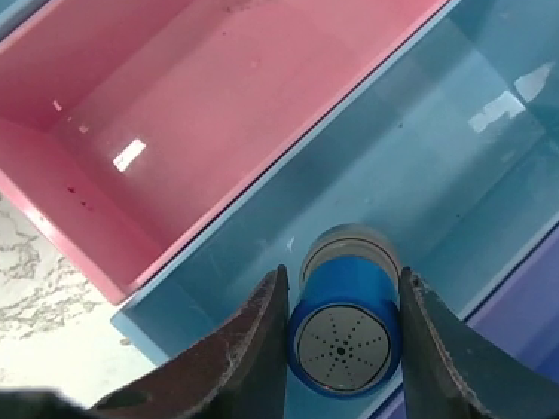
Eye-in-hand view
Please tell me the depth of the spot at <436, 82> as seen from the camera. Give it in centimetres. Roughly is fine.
24 centimetres.
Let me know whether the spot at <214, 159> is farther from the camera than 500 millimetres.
No.
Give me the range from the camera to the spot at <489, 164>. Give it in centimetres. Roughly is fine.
24 centimetres.
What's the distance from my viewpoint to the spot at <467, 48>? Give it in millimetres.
240 millimetres.
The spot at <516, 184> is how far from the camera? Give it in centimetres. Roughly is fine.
23 centimetres.
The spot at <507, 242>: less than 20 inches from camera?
Yes.
